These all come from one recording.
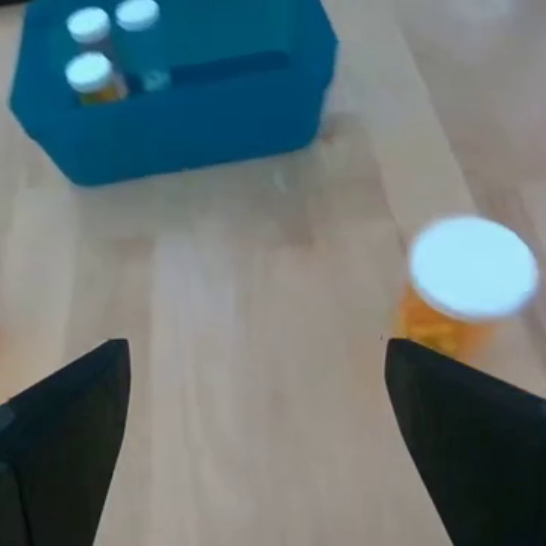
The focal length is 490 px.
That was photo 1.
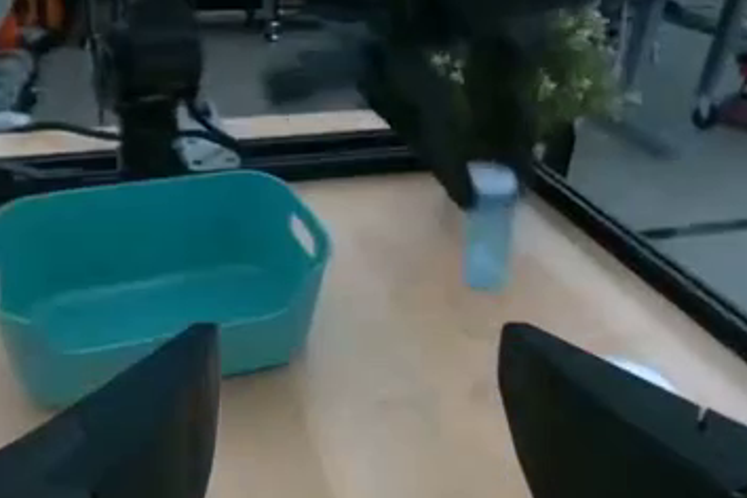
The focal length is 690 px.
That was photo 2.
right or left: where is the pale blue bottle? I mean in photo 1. Left.
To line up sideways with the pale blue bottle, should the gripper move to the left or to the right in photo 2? Right.
